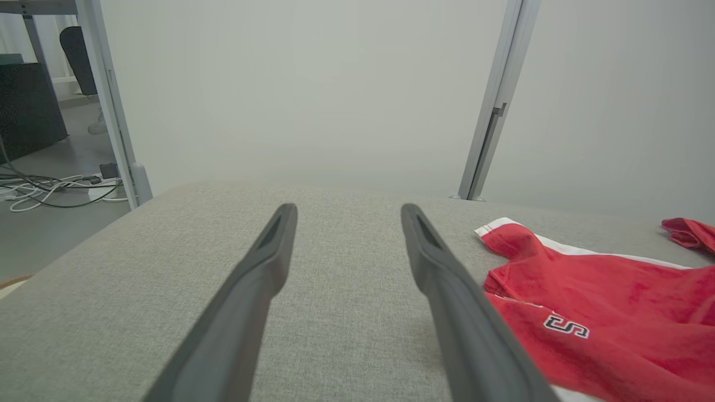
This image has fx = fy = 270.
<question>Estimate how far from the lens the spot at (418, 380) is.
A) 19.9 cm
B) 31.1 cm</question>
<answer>A</answer>
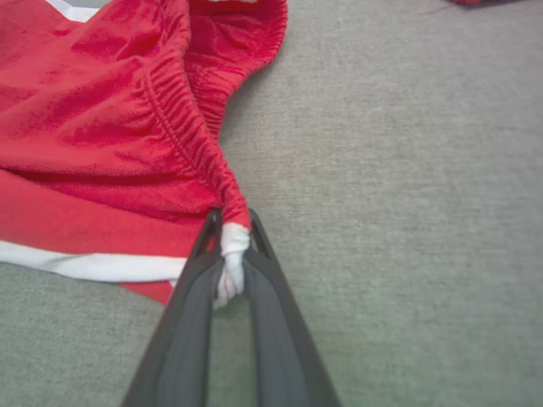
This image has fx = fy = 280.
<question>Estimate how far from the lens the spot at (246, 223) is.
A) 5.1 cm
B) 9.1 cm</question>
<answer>B</answer>
